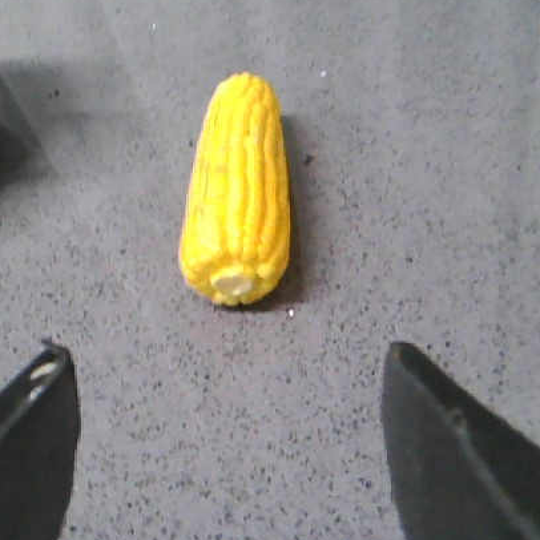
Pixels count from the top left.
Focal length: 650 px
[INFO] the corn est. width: 1.9 inches
